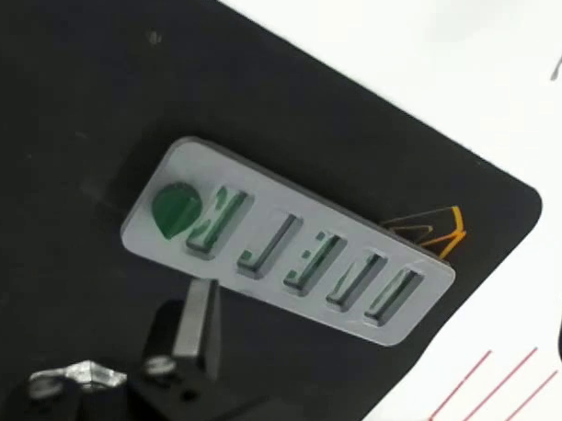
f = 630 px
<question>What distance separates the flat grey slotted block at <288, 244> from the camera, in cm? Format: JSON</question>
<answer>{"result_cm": 25.2}</answer>
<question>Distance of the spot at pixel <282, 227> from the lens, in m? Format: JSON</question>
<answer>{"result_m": 0.251}</answer>
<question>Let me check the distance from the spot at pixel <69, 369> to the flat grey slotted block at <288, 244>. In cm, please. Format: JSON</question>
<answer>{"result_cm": 10.8}</answer>
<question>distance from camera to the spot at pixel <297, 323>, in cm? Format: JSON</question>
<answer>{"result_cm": 29.0}</answer>
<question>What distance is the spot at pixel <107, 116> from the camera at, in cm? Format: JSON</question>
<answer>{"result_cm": 20.9}</answer>
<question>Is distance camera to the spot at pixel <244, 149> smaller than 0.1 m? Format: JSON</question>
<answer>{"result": false}</answer>
